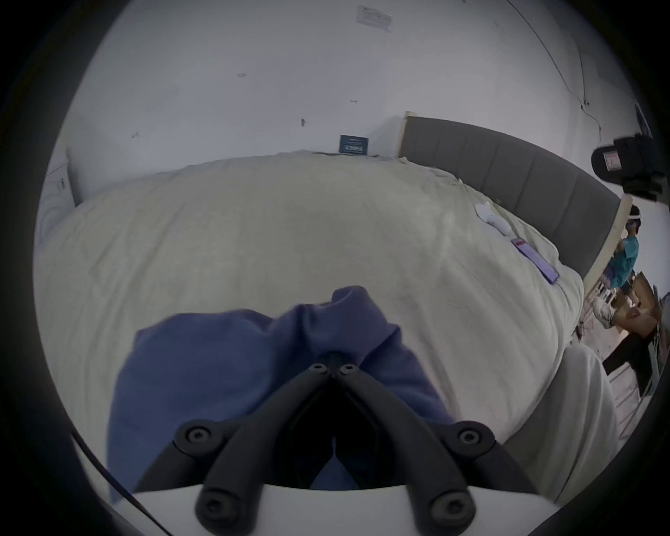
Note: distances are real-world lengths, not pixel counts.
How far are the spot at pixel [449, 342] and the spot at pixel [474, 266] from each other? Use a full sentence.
Going straight from the spot at pixel [449, 342] to the spot at pixel [474, 266] covers 6.9 inches.
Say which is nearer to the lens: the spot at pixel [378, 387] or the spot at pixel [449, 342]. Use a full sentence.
Between the spot at pixel [378, 387] and the spot at pixel [449, 342], the one that comes first in depth is the spot at pixel [378, 387].
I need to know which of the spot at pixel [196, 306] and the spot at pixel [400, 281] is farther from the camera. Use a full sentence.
Comparing the spot at pixel [400, 281] and the spot at pixel [196, 306], the more distant object is the spot at pixel [400, 281].
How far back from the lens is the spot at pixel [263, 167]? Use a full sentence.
The spot at pixel [263, 167] is at a depth of 22.4 inches.
